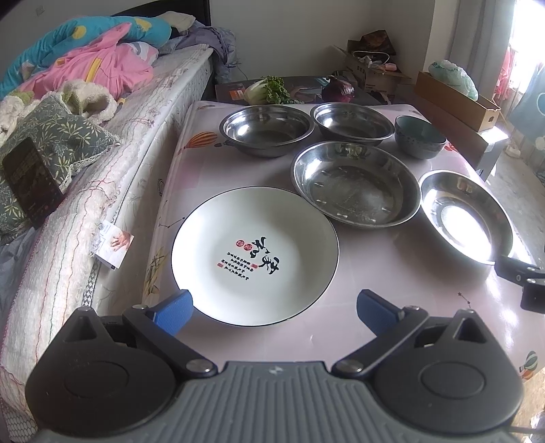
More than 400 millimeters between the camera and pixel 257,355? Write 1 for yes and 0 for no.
0
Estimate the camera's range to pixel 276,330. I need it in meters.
0.244 meters
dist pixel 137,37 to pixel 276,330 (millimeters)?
1167 millimeters
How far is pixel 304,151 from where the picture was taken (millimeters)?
380 millimeters
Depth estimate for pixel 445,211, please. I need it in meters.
0.344 meters
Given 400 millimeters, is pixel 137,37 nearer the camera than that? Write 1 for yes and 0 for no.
0
